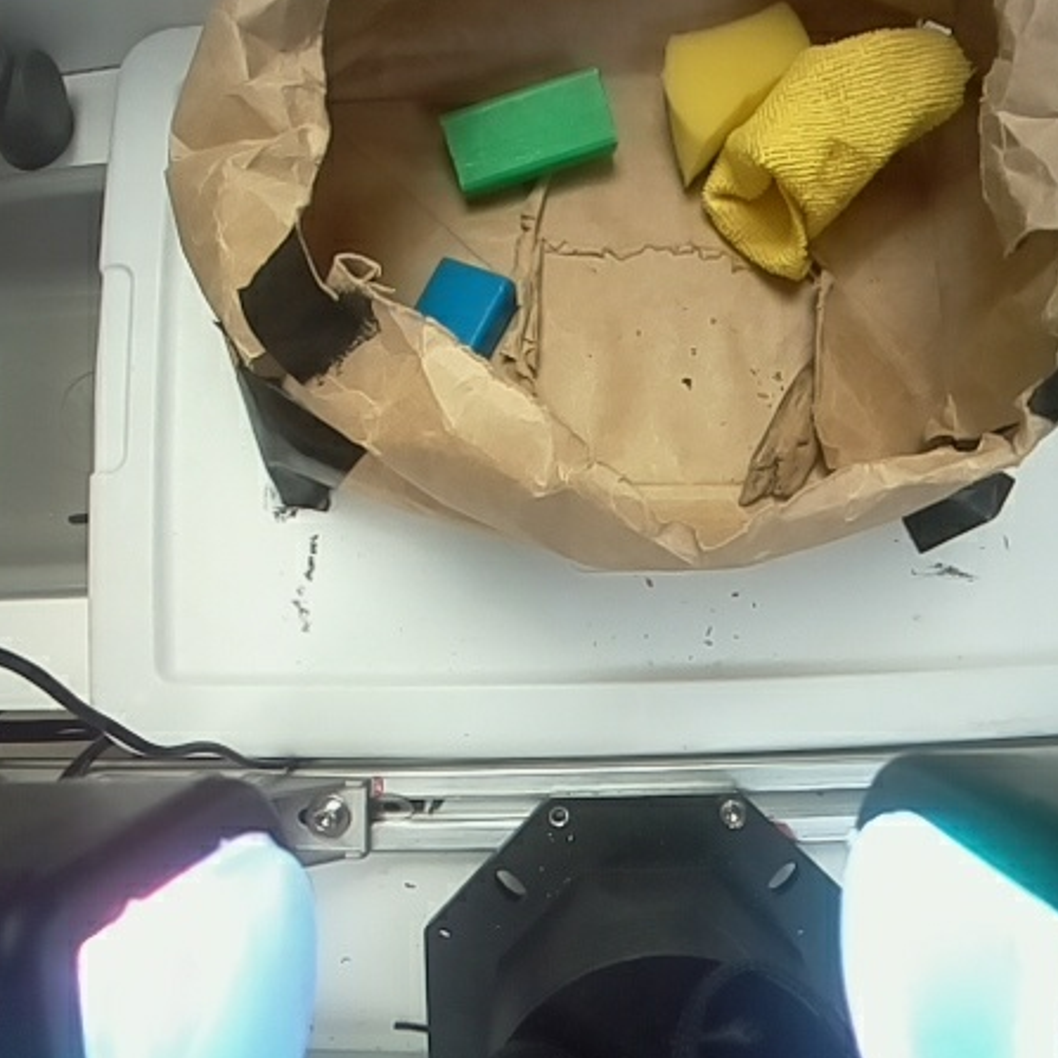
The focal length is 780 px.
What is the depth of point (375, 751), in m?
0.291
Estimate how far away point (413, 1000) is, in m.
0.285
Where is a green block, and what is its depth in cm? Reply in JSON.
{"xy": [550, 126], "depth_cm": 28.8}
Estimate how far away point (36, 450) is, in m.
0.316
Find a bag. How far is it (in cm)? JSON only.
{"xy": [656, 365], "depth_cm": 30.1}
